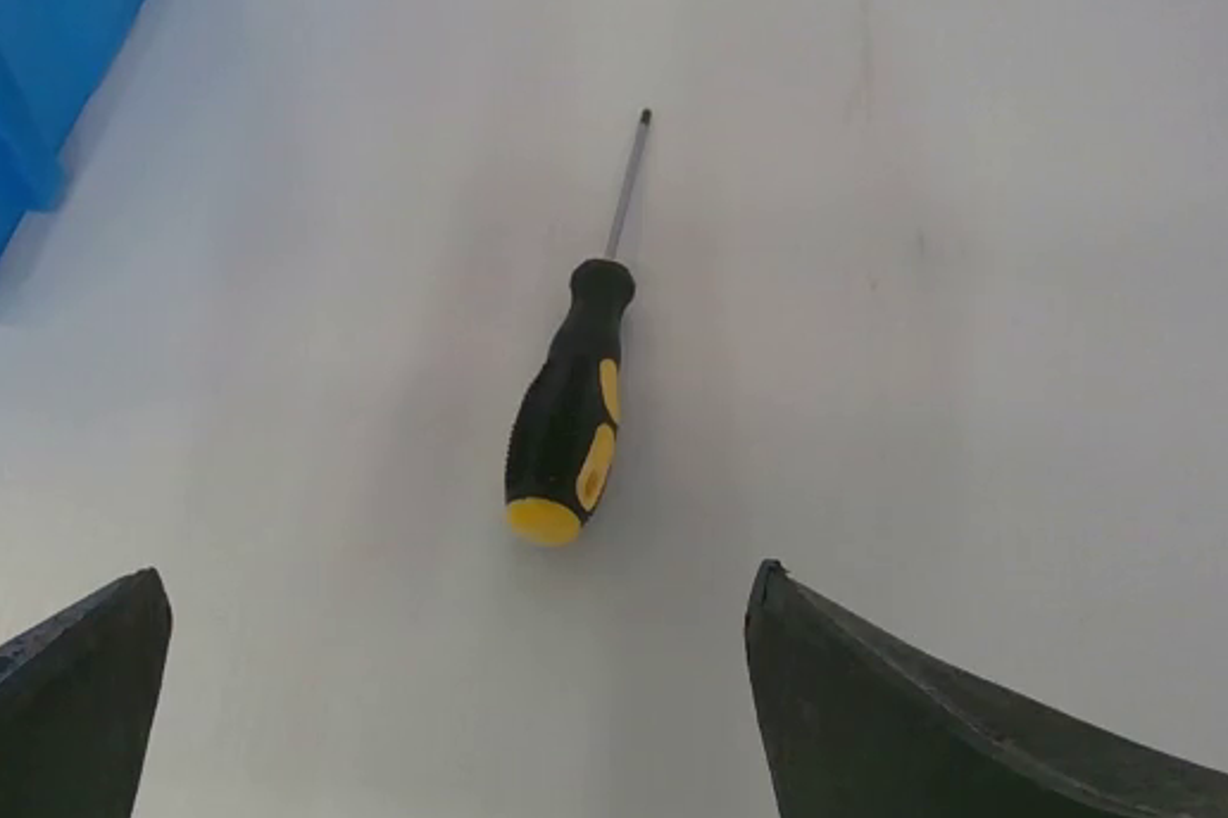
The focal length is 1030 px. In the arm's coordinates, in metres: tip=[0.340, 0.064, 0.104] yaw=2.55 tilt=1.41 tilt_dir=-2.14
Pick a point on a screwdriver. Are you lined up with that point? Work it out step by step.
Screwdriver: at (565, 403)
Spot straight below the gripper: (488, 766)
Gap right in the picture ≈ 0.021 m
Gap up in the picture ≈ 0.082 m
Picture right, in the arm's axes = (cos(yaw), sin(yaw)) = (cos(2.55), sin(2.55)) = (-0.830, 0.558)
Picture up, in the arm's axes = (-sin(yaw), cos(yaw)) = (-0.558, -0.830)
Move = gap right × picture right + gap up × picture up = 0.021 × (-0.830, 0.558) + 0.082 × (-0.558, -0.830) = (-0.063, -0.056) m
New position = tip + move = (0.340, 0.064) + (-0.063, -0.056) = (0.277, 0.008) m
Distance to move = √((-0.063)² + (-0.056)²) = 0.084 m
Lined up (within 0.02 m)? 0.084 ≥ 0.02, so no
